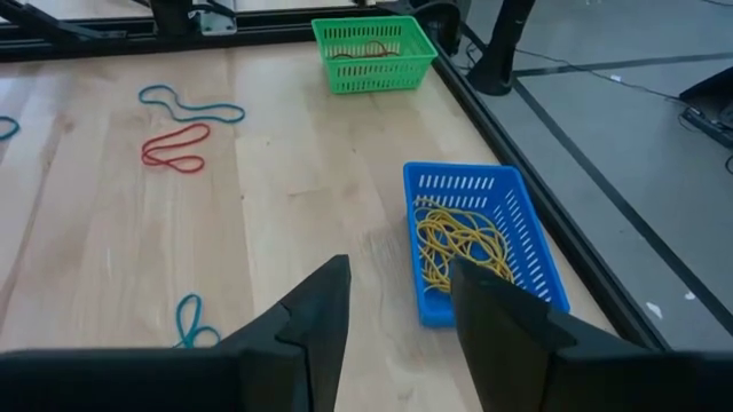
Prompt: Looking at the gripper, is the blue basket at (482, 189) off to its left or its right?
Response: I'd say right.

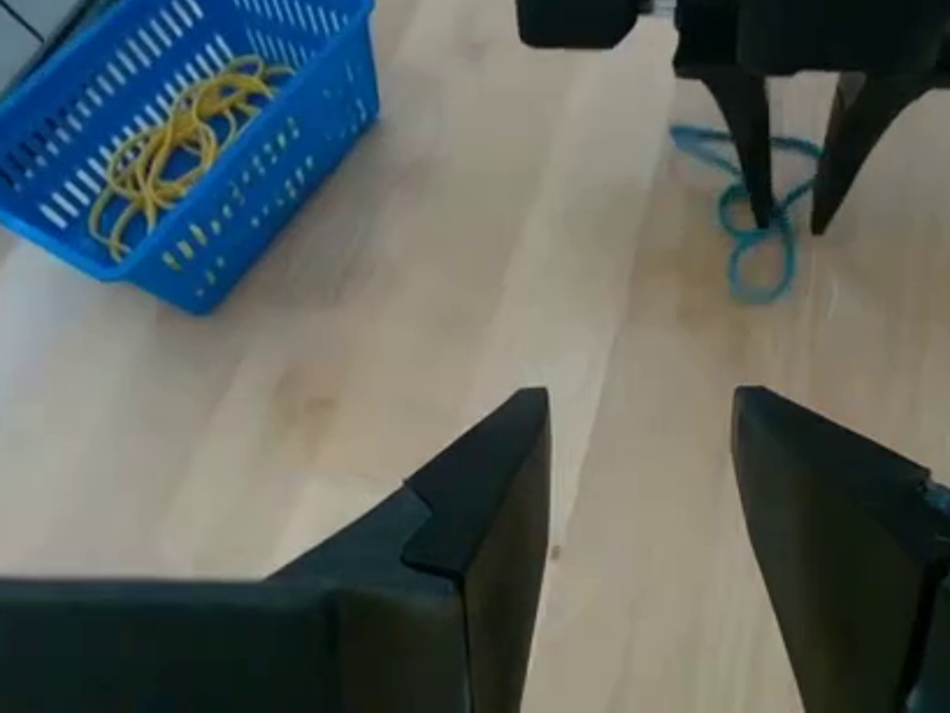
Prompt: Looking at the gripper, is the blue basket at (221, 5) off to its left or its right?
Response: I'd say left.

